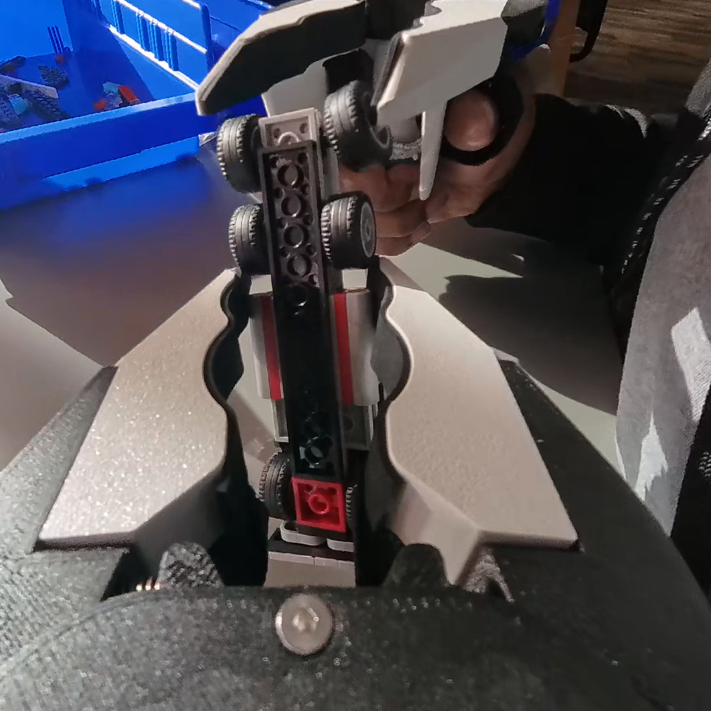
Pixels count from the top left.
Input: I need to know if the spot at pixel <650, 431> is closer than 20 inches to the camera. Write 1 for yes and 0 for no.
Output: 1
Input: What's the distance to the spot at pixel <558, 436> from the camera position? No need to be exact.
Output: From the viewpoint of this photo, the spot at pixel <558, 436> is 3 inches away.
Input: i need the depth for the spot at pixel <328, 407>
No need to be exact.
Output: The z-distance from the camera to the spot at pixel <328, 407> is 5 inches.
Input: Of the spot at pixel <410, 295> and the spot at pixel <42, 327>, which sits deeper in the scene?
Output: Between the spot at pixel <410, 295> and the spot at pixel <42, 327>, the object deeper in the scene is the spot at pixel <42, 327>.
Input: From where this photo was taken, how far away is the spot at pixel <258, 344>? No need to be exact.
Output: The spot at pixel <258, 344> appears at a camera distance of 5 inches.
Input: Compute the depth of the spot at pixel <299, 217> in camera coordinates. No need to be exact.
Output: Relative to the camera, the spot at pixel <299, 217> sits at a depth of 5 inches.
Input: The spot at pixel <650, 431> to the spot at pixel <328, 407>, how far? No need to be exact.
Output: Going straight from the spot at pixel <650, 431> to the spot at pixel <328, 407> covers 5 inches.
